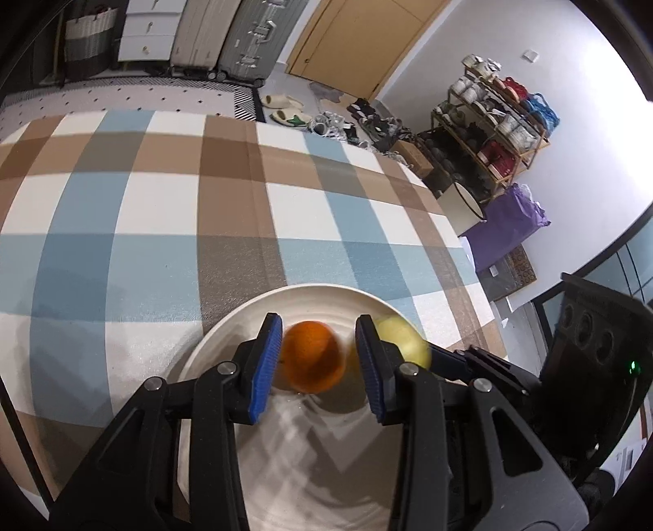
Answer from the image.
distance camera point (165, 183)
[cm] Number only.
17.2
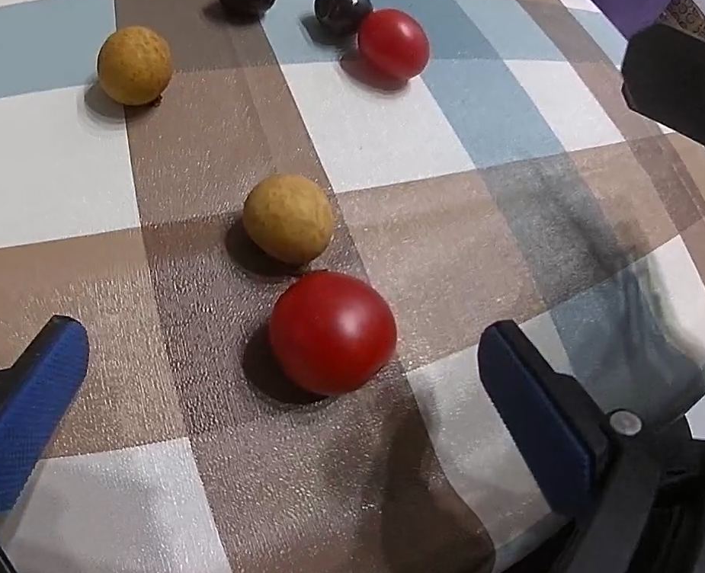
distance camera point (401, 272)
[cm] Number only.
15.5
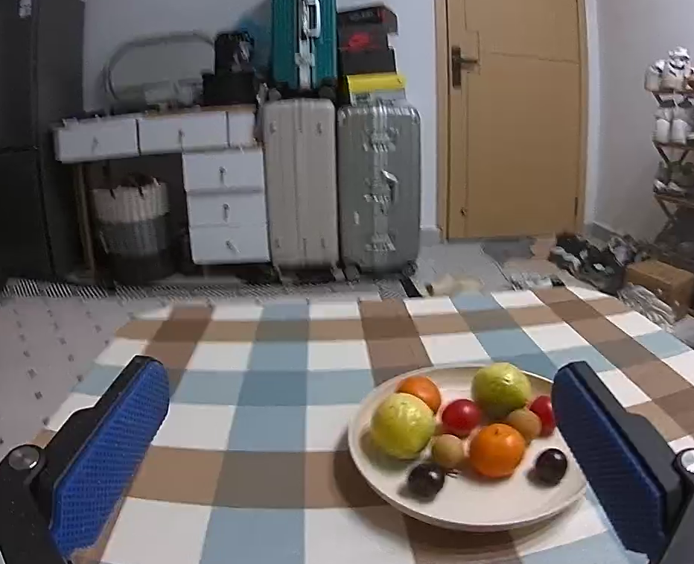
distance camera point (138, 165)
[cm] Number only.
206.6
